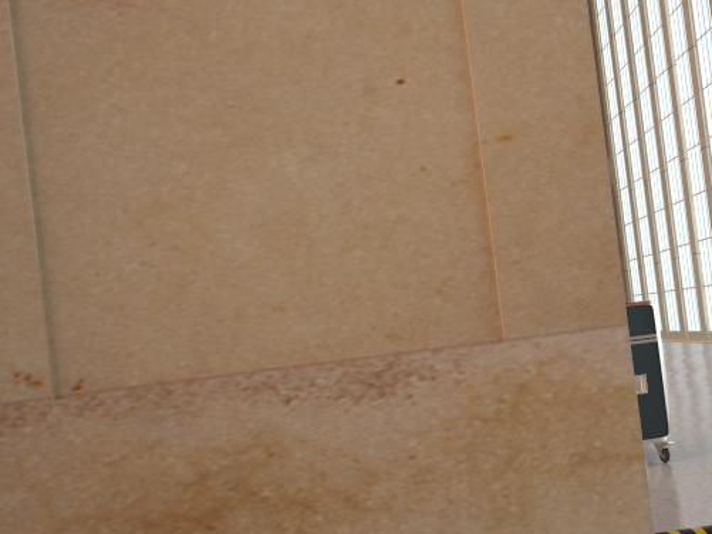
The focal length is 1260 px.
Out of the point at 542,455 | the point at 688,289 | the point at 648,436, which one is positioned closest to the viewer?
the point at 542,455

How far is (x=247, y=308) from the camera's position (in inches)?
216

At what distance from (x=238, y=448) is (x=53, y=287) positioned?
40.9 inches

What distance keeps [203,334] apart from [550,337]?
1.49 m

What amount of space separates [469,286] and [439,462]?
77 cm

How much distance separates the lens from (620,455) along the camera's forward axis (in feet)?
17.7

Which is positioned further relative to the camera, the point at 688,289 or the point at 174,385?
the point at 688,289

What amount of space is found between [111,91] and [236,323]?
113cm

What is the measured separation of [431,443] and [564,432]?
584mm

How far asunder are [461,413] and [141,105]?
1912mm

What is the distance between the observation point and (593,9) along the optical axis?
59314mm

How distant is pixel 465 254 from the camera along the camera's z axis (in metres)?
5.49

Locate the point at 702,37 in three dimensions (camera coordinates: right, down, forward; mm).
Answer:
(11680, -7767, 41572)

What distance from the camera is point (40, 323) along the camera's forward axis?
549 centimetres

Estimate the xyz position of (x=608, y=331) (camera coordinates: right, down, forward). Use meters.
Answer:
(1.11, 0.28, 5.43)

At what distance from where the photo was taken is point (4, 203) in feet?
18.1

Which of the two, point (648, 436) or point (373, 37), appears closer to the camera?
point (373, 37)

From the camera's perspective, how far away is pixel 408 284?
5487 millimetres

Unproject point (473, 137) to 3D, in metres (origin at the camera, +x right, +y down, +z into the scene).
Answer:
(0.52, -0.57, 5.51)

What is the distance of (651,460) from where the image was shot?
11.8 meters

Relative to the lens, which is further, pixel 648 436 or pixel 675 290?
pixel 675 290

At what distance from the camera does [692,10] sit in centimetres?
4233

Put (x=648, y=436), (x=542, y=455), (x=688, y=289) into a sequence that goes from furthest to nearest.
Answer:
(x=688, y=289) > (x=648, y=436) > (x=542, y=455)
